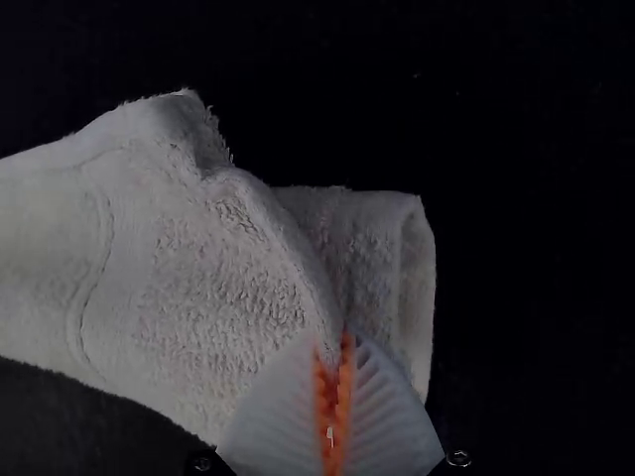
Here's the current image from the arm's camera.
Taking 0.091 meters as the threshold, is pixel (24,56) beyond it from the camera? yes
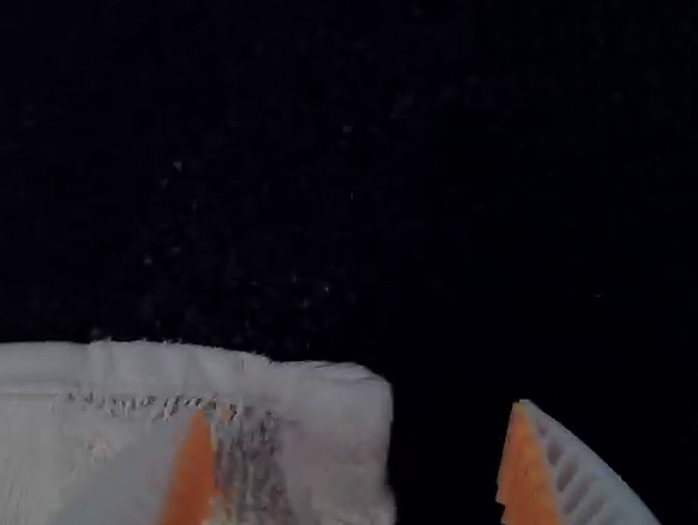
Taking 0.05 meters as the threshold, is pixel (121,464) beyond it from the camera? yes
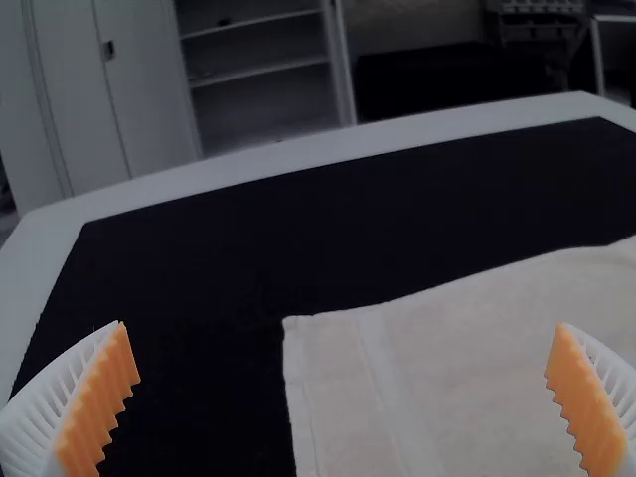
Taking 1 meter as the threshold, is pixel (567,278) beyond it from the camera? no
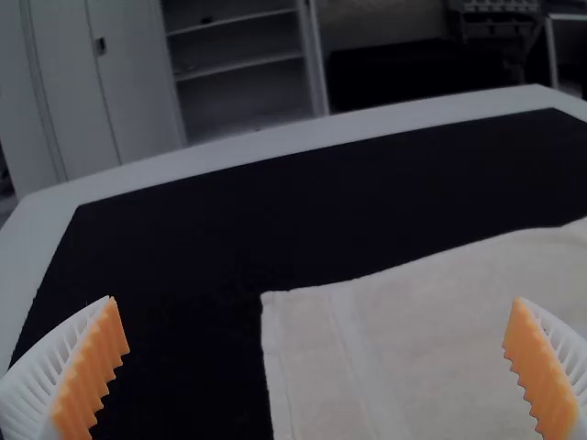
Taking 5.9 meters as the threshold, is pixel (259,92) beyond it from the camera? no
